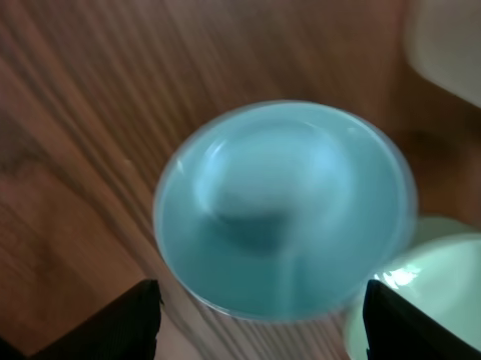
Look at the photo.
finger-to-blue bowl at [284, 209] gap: 4 inches
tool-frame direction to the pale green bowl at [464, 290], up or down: down
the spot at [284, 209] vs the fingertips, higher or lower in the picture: higher
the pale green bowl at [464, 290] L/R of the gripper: right
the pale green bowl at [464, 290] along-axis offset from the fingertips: 4 inches
